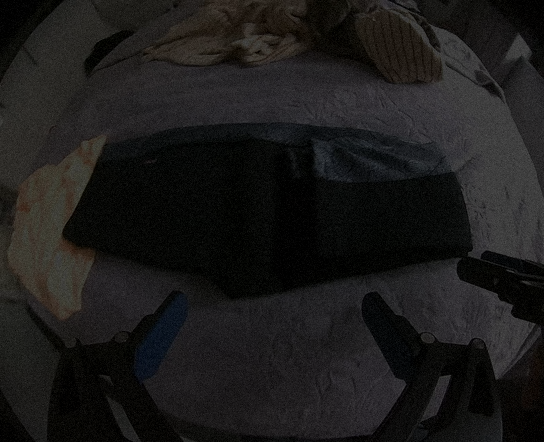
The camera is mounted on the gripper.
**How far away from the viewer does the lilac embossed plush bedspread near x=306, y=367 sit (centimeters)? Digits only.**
18.7

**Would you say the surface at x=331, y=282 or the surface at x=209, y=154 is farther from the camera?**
surface at x=209, y=154

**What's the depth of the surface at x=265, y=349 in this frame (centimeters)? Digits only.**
19.6

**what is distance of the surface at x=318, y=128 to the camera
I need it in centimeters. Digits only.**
24.0

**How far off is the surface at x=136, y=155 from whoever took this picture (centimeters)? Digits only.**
25.0

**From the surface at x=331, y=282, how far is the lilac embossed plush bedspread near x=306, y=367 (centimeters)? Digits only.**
9.6

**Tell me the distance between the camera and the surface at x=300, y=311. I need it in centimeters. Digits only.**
20.3

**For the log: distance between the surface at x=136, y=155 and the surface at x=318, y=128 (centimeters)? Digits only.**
26.3

